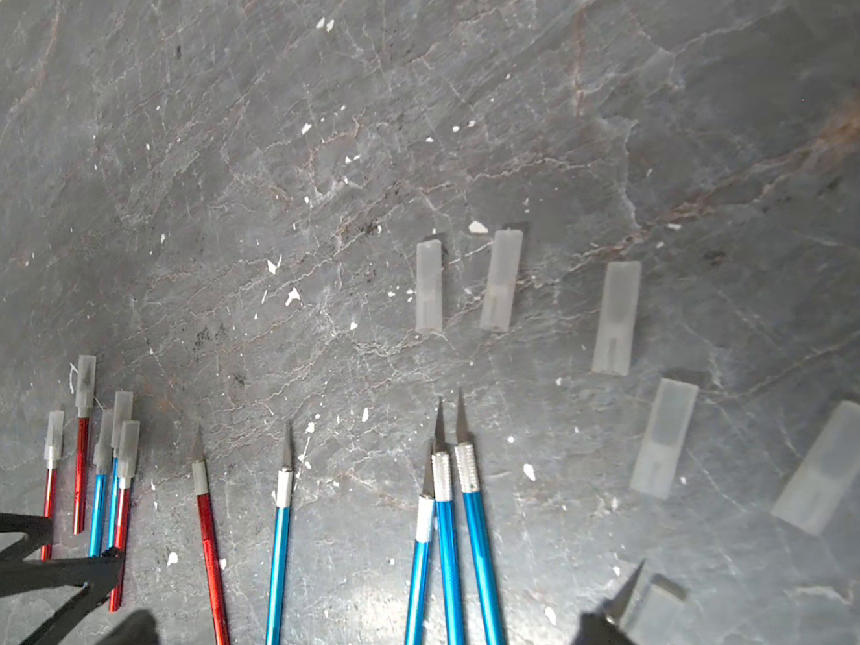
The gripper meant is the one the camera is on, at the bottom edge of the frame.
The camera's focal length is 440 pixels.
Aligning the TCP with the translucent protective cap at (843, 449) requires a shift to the right.
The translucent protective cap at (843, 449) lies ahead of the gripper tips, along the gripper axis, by 5.6 centimeters.
